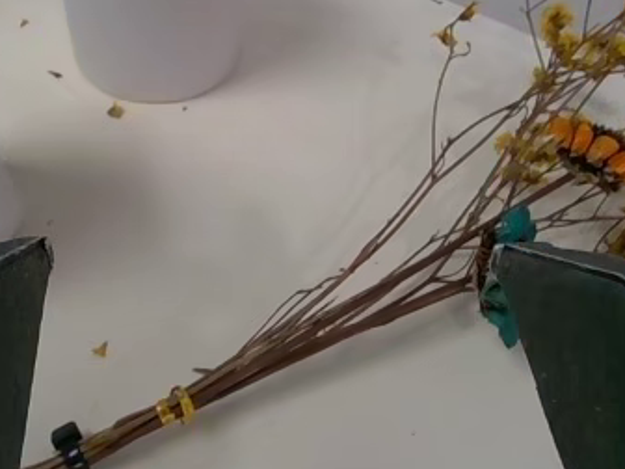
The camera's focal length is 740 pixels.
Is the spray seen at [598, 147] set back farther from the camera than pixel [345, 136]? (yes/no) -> No.
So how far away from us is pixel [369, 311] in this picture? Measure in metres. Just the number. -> 0.252
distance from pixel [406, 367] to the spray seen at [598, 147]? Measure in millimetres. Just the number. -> 97
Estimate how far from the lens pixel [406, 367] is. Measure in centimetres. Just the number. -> 24.0
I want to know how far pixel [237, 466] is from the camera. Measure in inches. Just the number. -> 8.4
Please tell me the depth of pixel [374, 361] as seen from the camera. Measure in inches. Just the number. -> 9.5
